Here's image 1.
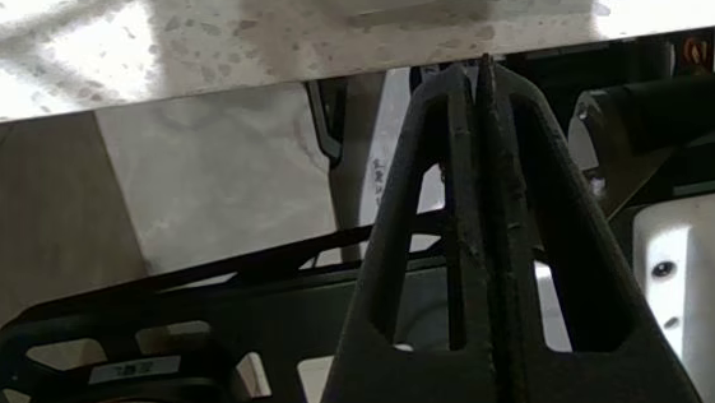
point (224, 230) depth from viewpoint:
135.3 cm
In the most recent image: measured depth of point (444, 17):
22.7 cm
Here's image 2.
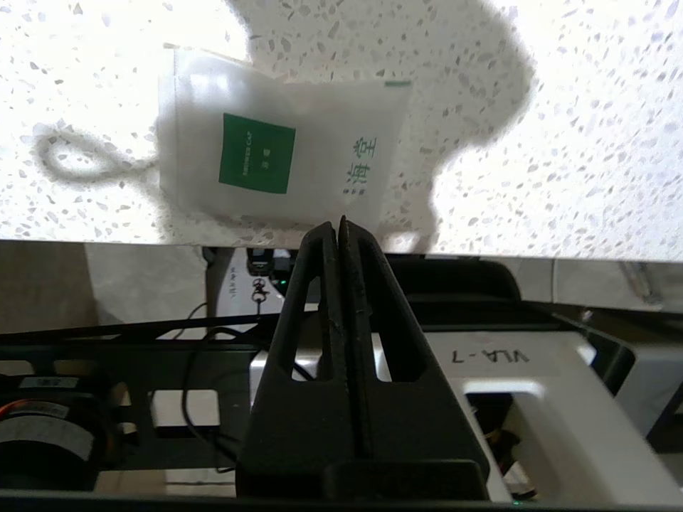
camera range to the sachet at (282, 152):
17.8 cm
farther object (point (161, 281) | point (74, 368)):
Point (161, 281)
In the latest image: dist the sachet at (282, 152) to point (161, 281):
116.5 cm
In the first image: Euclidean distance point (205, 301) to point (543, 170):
28.6 cm
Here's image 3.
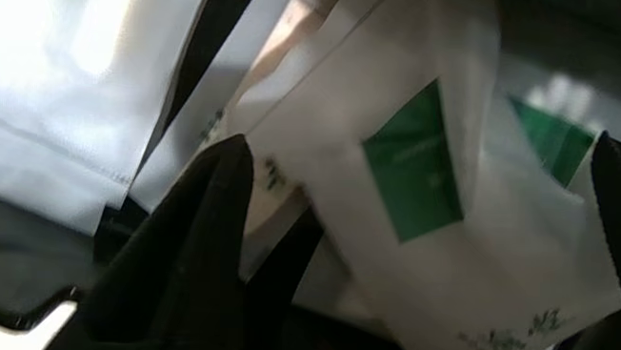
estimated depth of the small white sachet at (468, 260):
14.3 cm
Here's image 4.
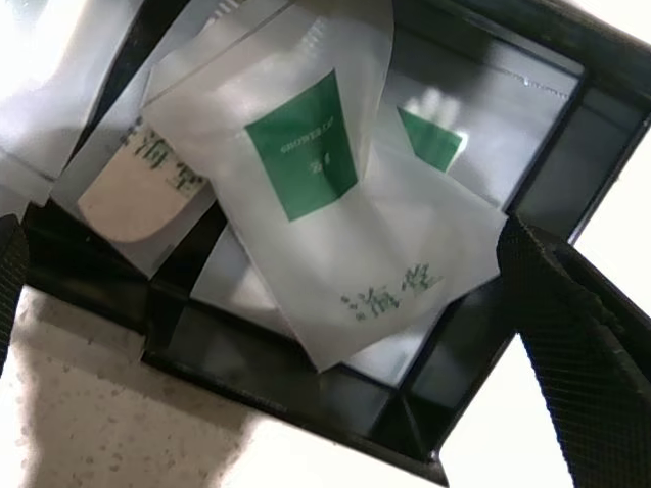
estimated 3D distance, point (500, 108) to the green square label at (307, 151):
5.3 cm
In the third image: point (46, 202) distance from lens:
16.4 cm
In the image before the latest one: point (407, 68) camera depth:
13.5 cm
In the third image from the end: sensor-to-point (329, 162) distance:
18.4 cm
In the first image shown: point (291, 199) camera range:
132.5 cm
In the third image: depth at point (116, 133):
15.4 cm
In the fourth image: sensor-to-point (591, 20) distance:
13.8 cm
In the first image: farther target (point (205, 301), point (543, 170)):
Point (205, 301)
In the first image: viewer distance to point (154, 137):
124.1 cm
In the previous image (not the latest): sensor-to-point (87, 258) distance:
15.9 cm
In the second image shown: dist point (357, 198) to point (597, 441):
24.8 cm
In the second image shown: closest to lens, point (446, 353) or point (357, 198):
Point (357, 198)
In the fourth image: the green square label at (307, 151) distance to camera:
17.3 cm
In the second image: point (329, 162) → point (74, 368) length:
28.0 cm
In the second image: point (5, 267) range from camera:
77.1 cm
